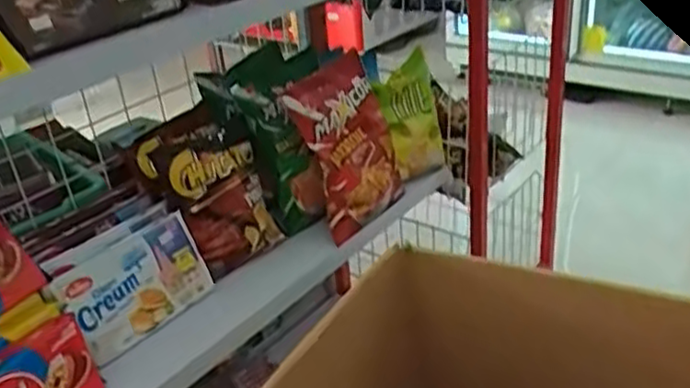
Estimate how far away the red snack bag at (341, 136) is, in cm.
110.4
